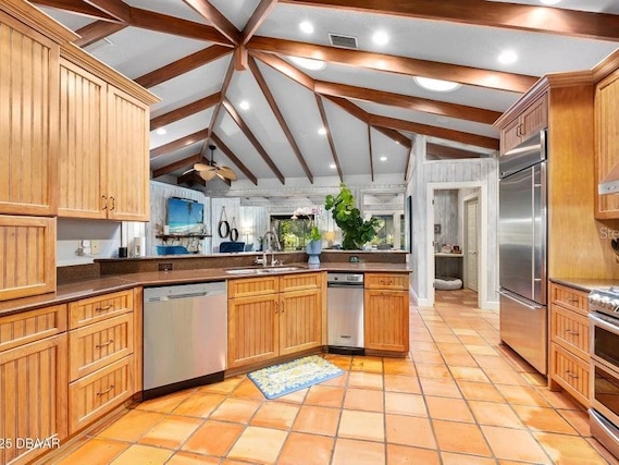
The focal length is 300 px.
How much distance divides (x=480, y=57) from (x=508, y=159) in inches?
40.4

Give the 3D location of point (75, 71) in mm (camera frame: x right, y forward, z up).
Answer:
(-1559, 2087, 1077)

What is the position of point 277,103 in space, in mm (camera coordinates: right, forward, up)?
(-586, 5779, 2434)

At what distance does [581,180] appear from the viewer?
2313mm

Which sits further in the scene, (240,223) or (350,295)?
(240,223)

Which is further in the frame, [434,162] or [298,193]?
[298,193]

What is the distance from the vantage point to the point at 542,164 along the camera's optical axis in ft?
7.90

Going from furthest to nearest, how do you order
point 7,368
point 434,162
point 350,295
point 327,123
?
point 327,123, point 434,162, point 350,295, point 7,368

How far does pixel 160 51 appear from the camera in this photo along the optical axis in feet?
12.8

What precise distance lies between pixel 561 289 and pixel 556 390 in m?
0.82

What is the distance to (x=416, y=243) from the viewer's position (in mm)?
5495

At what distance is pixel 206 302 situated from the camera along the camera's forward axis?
2475 millimetres

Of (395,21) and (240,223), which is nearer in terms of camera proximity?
(395,21)

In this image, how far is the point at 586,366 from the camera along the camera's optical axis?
1.94m

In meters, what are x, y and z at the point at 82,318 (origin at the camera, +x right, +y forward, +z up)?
(-1.35, 1.86, -0.51)

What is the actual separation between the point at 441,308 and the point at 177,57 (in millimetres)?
5383

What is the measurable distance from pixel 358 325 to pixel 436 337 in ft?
4.00

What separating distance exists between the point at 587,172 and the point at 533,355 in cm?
158

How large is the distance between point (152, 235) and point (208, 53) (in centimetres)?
493

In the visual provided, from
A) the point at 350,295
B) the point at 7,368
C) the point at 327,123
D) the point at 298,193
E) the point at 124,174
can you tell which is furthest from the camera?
the point at 298,193

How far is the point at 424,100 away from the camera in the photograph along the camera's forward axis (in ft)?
13.4

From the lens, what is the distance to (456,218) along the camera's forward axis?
7.27m

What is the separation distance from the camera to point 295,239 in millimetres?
4448
